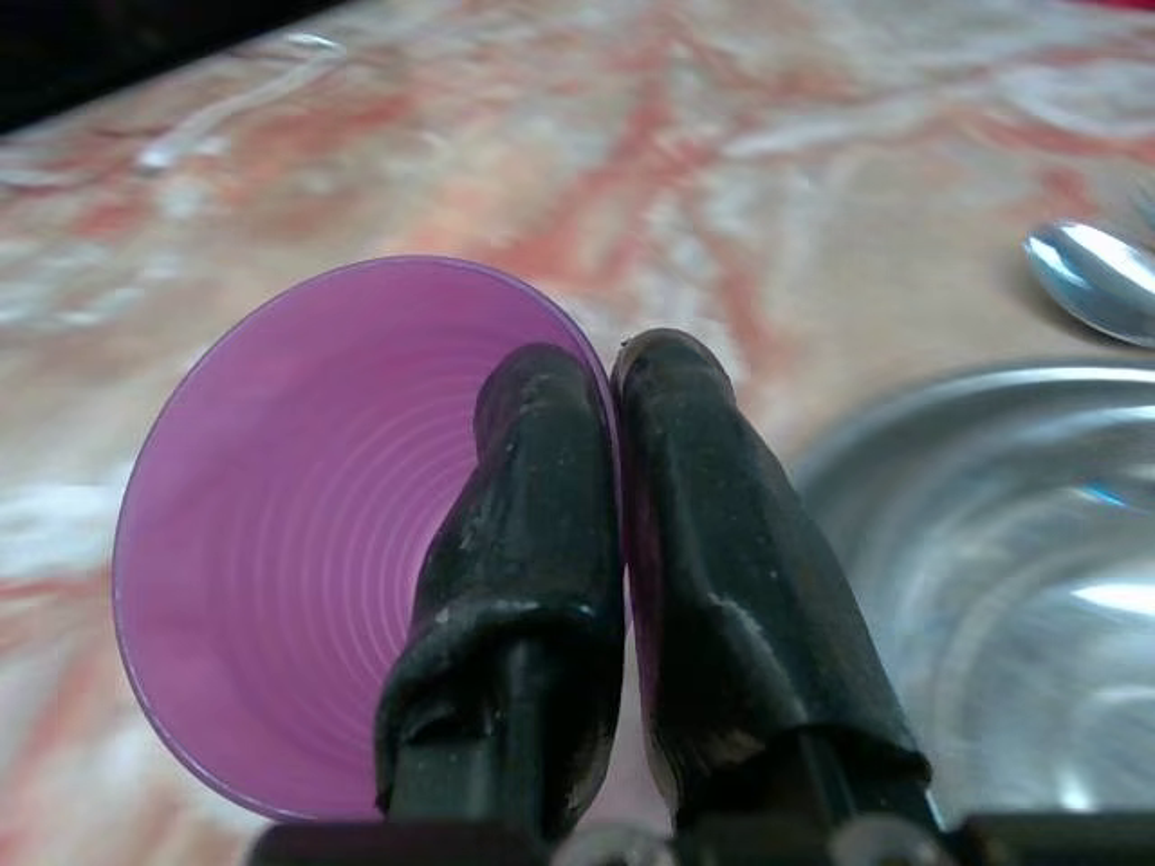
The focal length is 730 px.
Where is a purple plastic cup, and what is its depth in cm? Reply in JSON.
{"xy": [291, 543], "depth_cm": 12.3}
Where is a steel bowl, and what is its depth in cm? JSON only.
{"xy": [1011, 543], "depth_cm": 17.7}
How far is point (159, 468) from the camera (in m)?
0.114
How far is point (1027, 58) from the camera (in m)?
0.386
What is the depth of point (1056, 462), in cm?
17.9
